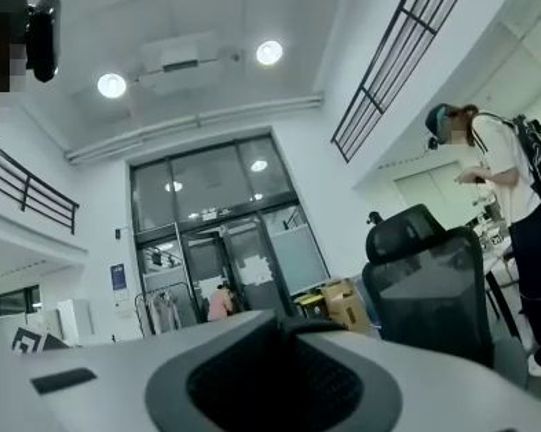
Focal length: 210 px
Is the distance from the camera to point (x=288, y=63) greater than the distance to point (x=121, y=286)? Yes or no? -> Yes.
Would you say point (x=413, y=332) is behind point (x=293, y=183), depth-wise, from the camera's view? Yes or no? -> No.
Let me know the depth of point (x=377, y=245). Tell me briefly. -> I'd estimate 0.85 meters.
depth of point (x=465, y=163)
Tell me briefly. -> Depth: 5.00 meters.
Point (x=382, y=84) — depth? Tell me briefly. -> Approximately 2.81 meters.
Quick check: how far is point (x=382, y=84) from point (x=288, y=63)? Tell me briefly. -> Somewhere around 2.87 meters.
